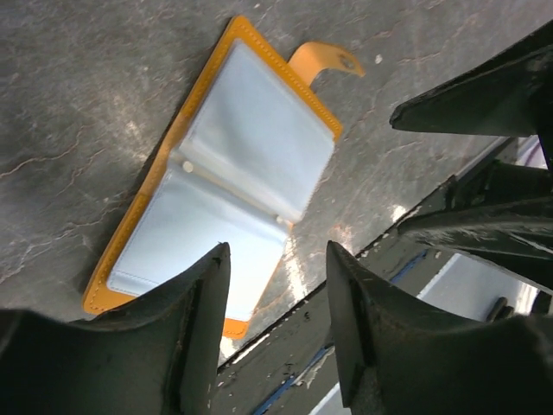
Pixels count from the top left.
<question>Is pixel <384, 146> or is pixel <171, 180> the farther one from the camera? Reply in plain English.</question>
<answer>Farther: pixel <384, 146></answer>
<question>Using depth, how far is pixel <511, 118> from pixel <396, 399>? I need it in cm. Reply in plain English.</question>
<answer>Around 15.1 centimetres.</answer>
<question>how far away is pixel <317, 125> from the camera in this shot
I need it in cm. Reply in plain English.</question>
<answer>About 21.3 centimetres.</answer>
